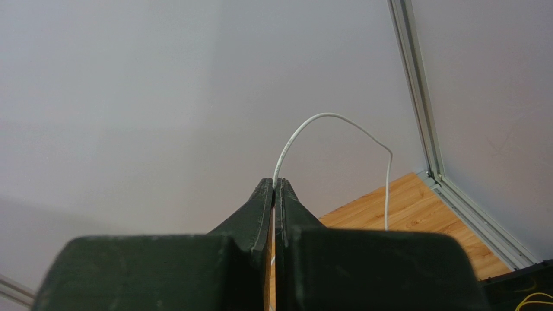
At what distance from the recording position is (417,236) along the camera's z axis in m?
0.034

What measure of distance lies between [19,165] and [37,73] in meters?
0.230

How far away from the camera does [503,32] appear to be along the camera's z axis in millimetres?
366

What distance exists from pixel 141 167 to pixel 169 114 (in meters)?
0.157

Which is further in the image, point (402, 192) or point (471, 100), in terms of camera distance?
point (402, 192)

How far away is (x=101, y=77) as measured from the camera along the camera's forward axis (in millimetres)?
536

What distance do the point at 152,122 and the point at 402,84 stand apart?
1.872ft

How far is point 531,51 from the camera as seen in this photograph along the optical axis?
0.344m

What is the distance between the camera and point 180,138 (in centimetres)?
62.9

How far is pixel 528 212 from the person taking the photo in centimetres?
50.7

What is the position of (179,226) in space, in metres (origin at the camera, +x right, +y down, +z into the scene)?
(-0.258, 0.201, 0.769)

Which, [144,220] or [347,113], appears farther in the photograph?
[144,220]

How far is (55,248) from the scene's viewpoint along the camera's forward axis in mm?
742

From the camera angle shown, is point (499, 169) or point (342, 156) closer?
point (499, 169)

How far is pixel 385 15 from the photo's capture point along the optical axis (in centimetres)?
55.4

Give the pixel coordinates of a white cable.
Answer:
(305, 122)

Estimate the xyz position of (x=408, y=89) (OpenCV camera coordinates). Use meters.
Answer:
(0.318, -0.153, 0.649)

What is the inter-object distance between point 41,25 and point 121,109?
0.184 m
